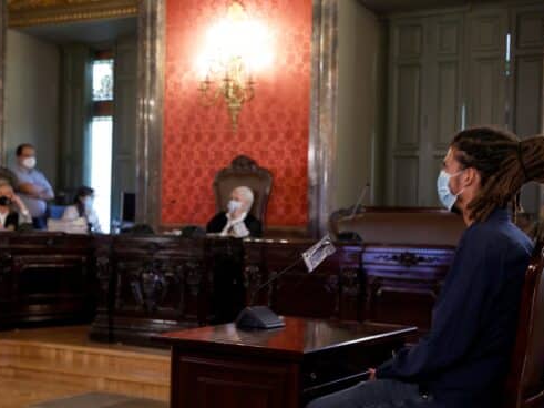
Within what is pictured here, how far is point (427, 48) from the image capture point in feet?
26.5

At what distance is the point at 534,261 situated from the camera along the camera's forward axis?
1.87 m

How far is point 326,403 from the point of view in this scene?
87.8 inches

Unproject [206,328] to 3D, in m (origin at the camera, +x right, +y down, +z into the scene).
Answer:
(-0.22, 0.42, 2.73)

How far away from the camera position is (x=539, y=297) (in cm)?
189

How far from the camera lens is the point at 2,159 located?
9342 millimetres

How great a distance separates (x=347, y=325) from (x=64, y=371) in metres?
3.40

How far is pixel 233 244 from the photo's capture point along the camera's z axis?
6.02m

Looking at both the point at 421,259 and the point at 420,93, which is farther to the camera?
the point at 420,93

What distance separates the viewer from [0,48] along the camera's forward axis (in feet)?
30.8

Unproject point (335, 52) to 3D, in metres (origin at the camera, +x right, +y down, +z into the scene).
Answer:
(0.58, -1.39, 7.39)

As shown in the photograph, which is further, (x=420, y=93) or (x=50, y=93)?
(x=50, y=93)

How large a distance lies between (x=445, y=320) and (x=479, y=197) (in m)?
0.34

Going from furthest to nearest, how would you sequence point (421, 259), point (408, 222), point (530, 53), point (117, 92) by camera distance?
1. point (117, 92)
2. point (530, 53)
3. point (408, 222)
4. point (421, 259)

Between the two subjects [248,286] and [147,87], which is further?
[147,87]

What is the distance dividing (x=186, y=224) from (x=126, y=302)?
2.05m

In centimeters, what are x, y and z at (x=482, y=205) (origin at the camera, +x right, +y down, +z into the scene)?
(54, 0, 206)

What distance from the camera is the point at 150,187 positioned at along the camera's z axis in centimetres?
825

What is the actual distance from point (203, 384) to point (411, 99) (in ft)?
20.2

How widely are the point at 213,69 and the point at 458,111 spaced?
8.06 ft

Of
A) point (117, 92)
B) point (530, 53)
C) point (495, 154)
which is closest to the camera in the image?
point (495, 154)

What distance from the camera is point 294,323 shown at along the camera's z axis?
9.46 ft

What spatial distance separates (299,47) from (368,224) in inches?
80.4
